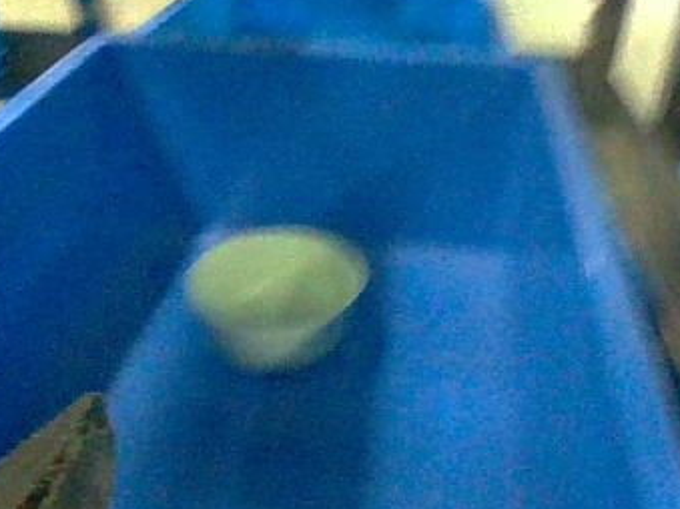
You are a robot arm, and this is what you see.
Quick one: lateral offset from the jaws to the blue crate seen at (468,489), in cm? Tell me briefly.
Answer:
Around 5.9 centimeters right.
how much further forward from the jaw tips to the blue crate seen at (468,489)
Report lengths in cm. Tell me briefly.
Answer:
Roughly 25.3 centimeters.
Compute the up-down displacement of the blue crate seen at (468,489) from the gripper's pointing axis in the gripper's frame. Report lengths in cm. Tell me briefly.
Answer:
A correction of 28.4 centimeters down.
